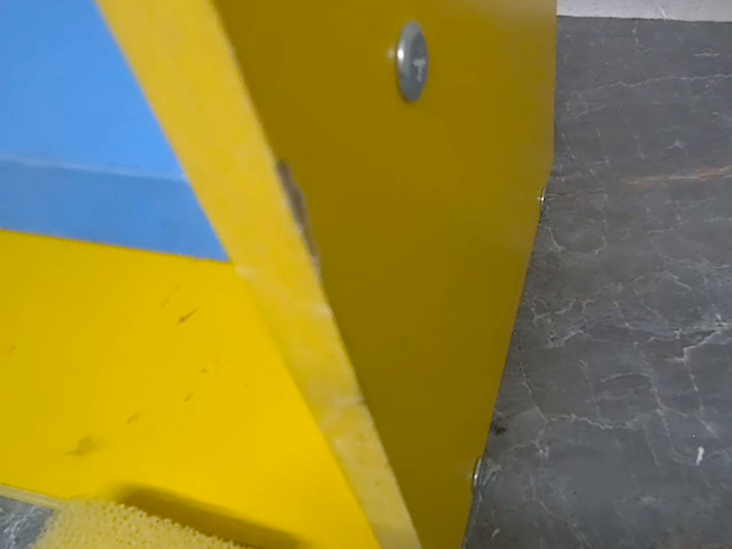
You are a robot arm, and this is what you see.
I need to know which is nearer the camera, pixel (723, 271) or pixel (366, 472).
Pixel (366, 472).

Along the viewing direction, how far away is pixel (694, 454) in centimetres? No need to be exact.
17 cm.

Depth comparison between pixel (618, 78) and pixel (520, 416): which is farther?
Pixel (618, 78).

